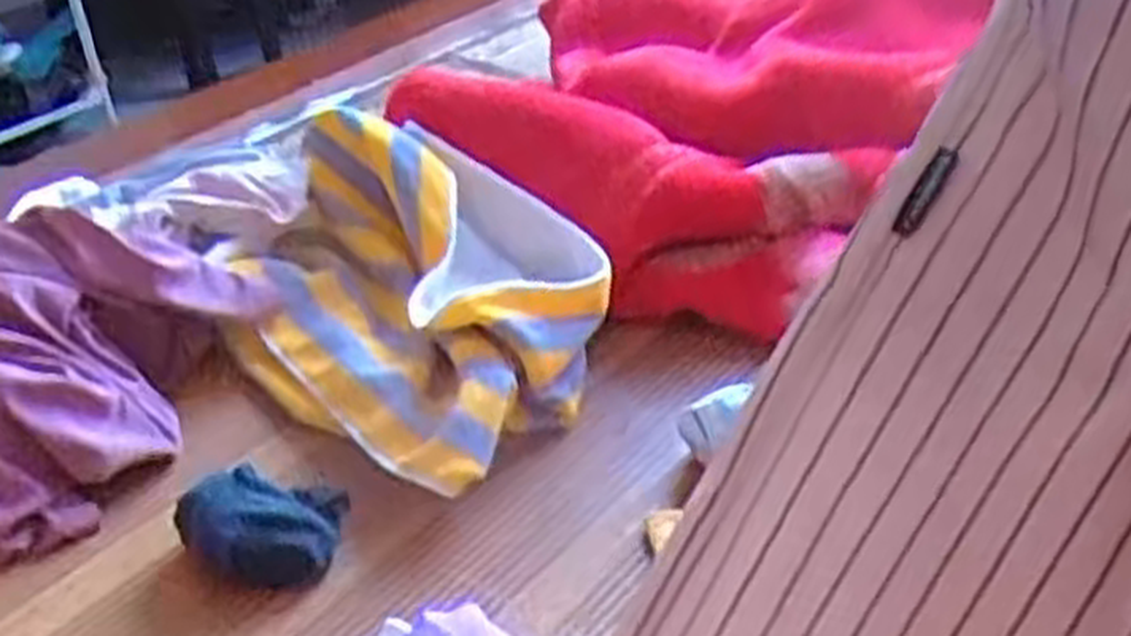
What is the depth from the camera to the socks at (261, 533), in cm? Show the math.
Edge pixels: (177, 502), (337, 549)
Actual span across the line of sight ≈ 9.4 cm
Apparent span = √((337 - 177)² + (549 - 502)²) = 167 px
Focal length ≈ 1180 px
Depth = focal length × actual span / apparent span = 1180 × 9.4 / 167 = 66.4 cm
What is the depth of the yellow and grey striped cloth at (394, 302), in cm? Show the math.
Edge pixels: (261, 248), (572, 423)
Actual span across the line of sight ≈ 25.2 cm
Apparent span = √((572 - 261)² + (423 - 248)²) = 357 px
Depth = focal length × actual span / apparent span = 1180 × 25.2 / 357 = 83.3 cm
